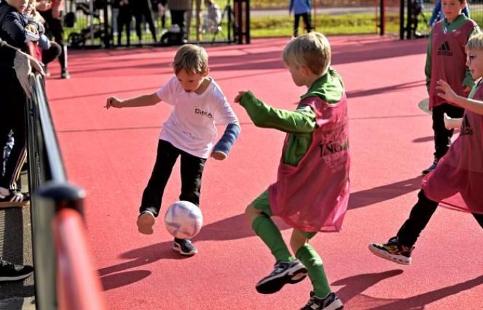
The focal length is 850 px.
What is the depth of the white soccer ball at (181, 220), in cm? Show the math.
Endpoints: (164, 220), (203, 220)
Actual size ≈ 24.3 cm
Size in pixels = 203 - 164 = 39 px
Distance from the camera = focal length · actual size / size in pixels = 850 · 24.3 / 39 = 529.6 cm
